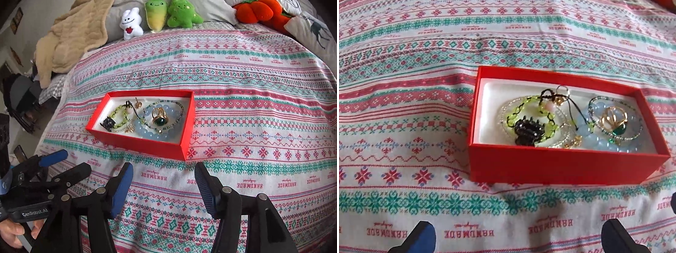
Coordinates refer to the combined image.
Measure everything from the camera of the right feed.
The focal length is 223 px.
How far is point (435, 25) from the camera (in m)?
0.310
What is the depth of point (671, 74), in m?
0.346
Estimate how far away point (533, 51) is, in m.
0.282
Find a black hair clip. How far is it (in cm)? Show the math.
Position in the image: (527, 132)
Endpoints: (513, 129), (542, 136)
Size in the image = sqrt((542 - 513)**2 + (136 - 129)**2) = 30 px
Physical size ~ 2.3 cm
Depth = focal length * physical size / size in the image = 223 * 2.3 / 30 = 17.1 cm
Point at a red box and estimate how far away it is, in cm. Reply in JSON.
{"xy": [562, 165], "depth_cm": 17.7}
